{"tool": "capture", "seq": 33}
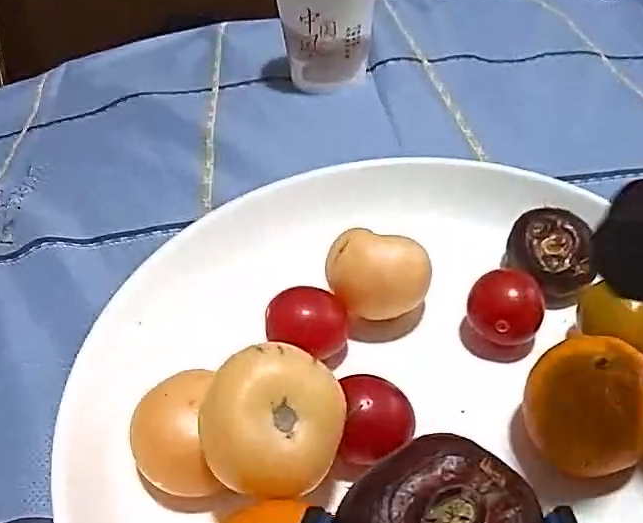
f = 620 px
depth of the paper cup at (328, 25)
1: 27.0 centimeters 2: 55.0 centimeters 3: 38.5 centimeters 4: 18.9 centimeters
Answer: 3
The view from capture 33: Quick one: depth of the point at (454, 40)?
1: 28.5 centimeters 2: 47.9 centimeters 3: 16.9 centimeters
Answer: 2
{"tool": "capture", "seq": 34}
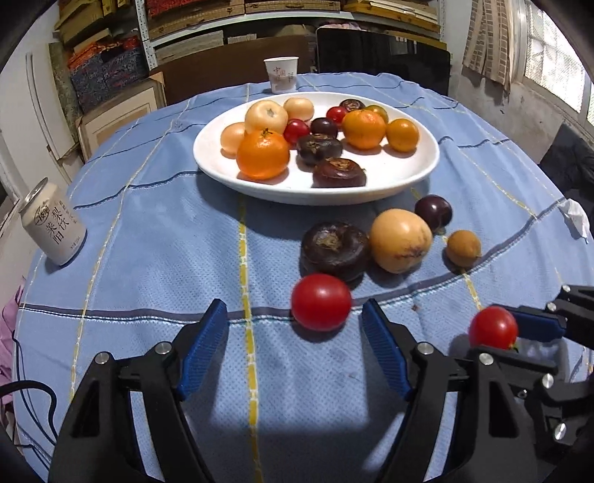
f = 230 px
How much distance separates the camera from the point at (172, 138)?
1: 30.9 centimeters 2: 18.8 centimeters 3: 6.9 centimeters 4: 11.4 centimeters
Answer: 1
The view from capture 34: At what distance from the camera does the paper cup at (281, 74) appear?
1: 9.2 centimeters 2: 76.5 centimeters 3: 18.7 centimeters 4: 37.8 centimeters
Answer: 4
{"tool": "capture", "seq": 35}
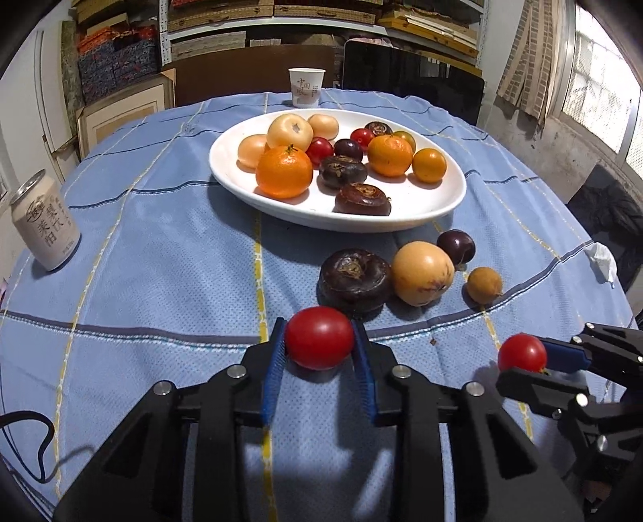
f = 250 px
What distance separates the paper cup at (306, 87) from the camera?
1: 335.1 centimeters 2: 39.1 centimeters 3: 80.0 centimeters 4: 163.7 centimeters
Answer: 2
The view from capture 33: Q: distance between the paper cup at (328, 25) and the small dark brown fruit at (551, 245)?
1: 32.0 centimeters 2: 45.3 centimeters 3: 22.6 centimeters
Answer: 3
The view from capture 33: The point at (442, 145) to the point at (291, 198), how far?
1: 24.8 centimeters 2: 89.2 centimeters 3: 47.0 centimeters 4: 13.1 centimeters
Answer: 4
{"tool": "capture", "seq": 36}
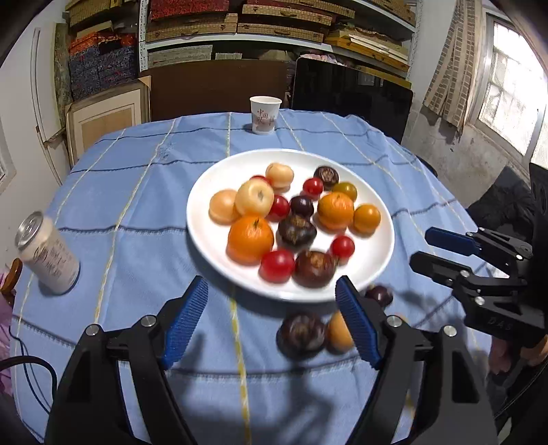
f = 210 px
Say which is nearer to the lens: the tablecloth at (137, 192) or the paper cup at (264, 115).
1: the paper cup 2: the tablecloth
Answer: 2
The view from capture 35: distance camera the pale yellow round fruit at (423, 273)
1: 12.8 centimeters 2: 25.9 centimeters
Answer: 1
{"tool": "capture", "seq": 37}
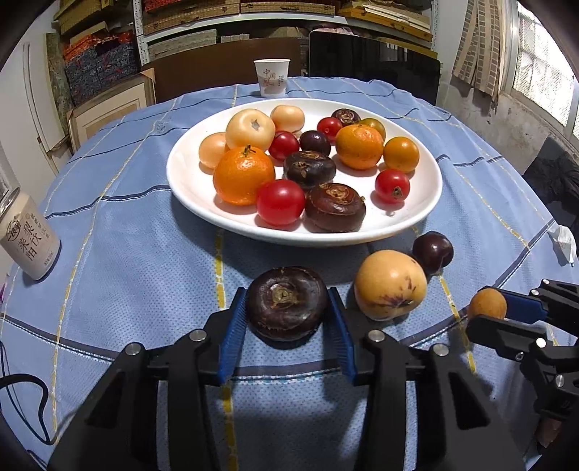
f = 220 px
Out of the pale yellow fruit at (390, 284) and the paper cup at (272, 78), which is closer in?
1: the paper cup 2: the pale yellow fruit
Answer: 2
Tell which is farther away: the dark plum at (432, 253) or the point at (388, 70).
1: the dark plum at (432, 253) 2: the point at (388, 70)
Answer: 2
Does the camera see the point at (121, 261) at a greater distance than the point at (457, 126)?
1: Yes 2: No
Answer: 2
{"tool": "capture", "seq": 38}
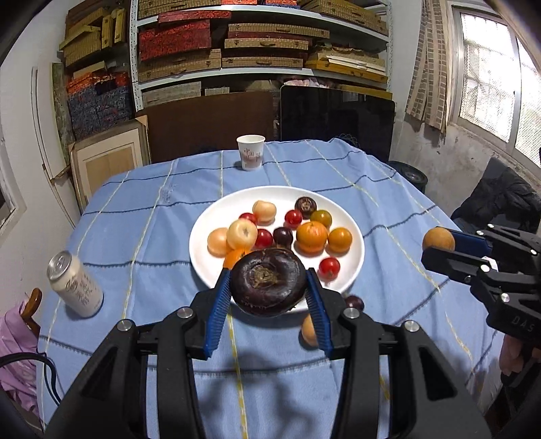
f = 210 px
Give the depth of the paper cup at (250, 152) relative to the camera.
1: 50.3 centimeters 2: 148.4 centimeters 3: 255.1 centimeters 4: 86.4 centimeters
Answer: 1
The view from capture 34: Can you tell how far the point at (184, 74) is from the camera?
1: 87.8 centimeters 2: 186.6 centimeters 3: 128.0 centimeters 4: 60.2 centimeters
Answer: 1
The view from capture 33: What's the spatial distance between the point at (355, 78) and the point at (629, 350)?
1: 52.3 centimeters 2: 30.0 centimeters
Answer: 2
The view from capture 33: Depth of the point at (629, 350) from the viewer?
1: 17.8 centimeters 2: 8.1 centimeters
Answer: 1
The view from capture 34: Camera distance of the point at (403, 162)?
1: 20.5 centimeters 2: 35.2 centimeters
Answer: 1
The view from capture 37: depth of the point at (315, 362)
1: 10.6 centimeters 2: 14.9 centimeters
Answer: 1
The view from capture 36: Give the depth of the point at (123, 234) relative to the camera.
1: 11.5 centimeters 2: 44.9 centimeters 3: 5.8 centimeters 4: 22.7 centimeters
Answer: 4
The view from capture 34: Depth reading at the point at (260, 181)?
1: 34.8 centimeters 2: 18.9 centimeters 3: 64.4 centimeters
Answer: 2
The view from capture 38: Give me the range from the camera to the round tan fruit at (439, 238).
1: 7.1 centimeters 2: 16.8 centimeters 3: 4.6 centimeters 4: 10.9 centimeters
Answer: 4
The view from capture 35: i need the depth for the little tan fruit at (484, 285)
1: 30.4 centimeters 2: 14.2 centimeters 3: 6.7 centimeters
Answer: 2
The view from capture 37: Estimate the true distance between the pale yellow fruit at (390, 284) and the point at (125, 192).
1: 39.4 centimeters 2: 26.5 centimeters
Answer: 2
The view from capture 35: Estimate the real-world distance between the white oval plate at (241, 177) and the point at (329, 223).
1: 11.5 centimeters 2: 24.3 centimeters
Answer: 1
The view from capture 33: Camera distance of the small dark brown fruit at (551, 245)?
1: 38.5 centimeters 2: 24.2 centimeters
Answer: 2
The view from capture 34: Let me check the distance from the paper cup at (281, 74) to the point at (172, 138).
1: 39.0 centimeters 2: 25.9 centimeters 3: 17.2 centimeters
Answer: 2
